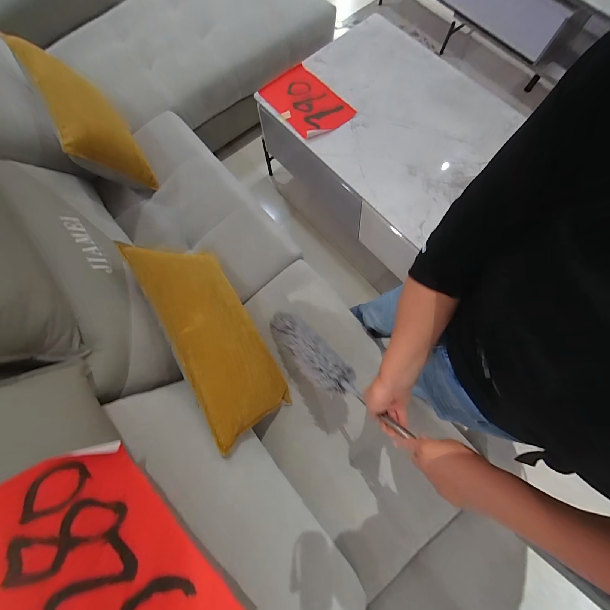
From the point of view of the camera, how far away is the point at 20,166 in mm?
865

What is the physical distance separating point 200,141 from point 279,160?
0.402 metres

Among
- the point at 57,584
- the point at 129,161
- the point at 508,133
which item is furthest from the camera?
the point at 508,133

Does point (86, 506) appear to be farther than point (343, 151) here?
No

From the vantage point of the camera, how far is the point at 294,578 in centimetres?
56.7

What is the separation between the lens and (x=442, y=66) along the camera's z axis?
1160 mm

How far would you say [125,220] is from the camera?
1.034 m

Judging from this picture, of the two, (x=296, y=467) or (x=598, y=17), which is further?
(x=598, y=17)

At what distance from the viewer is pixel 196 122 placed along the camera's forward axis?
143.6cm

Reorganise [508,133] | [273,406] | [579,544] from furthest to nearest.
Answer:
[508,133]
[273,406]
[579,544]

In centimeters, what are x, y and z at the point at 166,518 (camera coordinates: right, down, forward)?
(-23.4, 36.2, 44.9)

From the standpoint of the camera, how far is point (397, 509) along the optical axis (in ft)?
2.594

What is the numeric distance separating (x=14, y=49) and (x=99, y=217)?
2.205 ft

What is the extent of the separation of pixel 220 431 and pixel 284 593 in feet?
1.106

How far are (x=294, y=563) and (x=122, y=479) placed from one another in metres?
0.425

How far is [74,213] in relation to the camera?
858mm

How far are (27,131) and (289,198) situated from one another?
3.566ft

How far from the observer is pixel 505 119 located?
1.123m

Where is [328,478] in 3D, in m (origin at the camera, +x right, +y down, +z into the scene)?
(0.070, 0.530, 0.811)

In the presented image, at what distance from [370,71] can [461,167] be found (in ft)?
1.866

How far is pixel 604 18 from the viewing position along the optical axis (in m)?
1.574

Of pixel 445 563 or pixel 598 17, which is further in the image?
pixel 598 17

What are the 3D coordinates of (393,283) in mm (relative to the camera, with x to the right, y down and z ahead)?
(458, -113, 1368)
